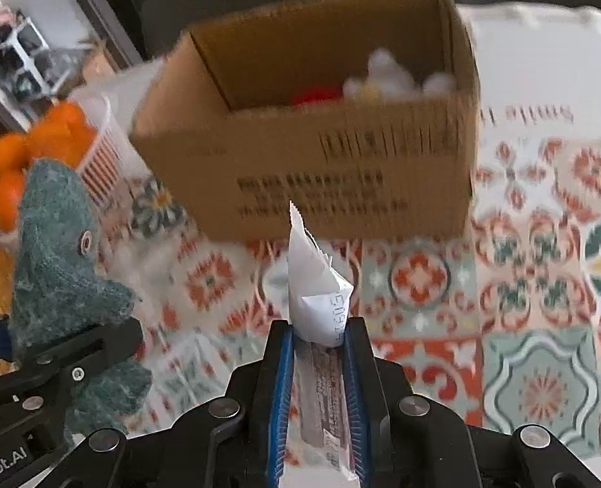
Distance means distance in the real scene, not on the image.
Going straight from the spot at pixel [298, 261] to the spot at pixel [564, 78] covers 446 millimetres.
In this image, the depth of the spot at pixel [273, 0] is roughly 550 millimetres.
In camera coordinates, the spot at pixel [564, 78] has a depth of 361 millimetres.
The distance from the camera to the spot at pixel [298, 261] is 109 millimetres.
